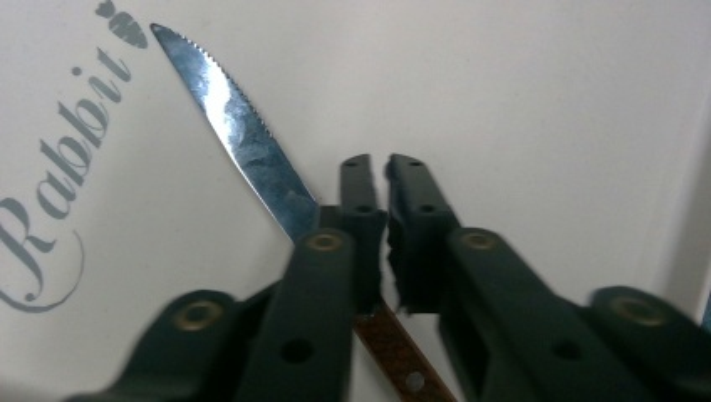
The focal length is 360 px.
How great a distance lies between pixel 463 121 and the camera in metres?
0.125

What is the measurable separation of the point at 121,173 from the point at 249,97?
4.6cm

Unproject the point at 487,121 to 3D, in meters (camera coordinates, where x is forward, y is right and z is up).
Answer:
(0.126, 0.046, 0.027)

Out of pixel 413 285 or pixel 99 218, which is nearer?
pixel 413 285

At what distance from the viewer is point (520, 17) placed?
130 millimetres

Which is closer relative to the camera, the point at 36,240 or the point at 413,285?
the point at 413,285

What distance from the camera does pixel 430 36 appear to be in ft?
0.413

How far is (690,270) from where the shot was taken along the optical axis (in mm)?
129

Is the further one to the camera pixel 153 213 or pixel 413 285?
pixel 153 213

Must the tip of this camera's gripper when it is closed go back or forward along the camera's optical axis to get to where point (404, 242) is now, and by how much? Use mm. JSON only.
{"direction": "back", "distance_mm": 31}

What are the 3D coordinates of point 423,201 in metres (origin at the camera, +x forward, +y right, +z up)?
(0.082, 0.016, 0.000)

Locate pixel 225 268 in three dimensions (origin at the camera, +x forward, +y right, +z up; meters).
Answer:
(0.115, -0.041, -0.022)

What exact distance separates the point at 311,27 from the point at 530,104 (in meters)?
0.081

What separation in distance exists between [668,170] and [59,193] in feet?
0.685

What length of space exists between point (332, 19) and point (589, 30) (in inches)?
3.71

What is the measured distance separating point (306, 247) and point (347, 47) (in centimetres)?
7.9

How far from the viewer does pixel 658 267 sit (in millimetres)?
132

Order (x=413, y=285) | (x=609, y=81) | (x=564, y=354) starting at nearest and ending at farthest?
(x=564, y=354)
(x=413, y=285)
(x=609, y=81)

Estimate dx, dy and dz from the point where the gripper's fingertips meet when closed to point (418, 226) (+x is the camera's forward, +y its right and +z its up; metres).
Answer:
(-0.033, 0.003, 0.001)

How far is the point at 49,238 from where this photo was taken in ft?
0.361

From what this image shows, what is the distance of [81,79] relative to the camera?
11.4 cm

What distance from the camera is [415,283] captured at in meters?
0.082

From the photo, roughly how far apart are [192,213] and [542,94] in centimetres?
12.7

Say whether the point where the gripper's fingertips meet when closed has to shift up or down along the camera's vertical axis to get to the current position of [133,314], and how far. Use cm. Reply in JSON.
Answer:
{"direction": "down", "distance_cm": 2.8}

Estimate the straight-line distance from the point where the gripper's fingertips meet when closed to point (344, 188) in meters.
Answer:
0.028

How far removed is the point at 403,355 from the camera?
10.1 centimetres

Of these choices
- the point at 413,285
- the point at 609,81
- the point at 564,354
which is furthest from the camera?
the point at 609,81
